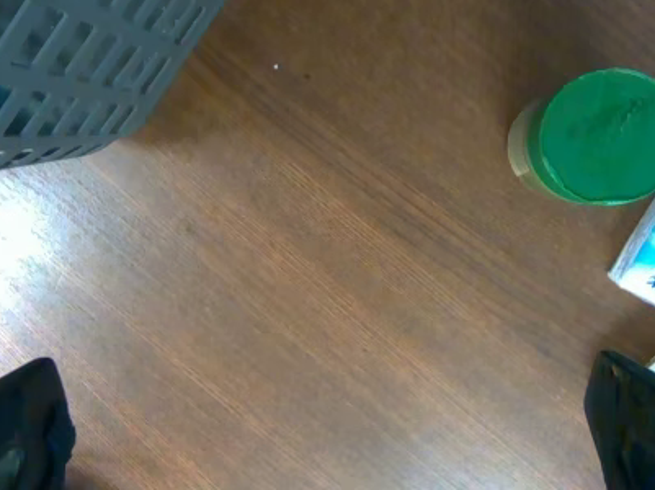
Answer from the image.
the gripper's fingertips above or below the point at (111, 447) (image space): above
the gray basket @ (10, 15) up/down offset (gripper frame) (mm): up: 48
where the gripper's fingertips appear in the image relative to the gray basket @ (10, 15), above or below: below
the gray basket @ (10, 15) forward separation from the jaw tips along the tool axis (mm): 124
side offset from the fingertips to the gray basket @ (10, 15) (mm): left: 113
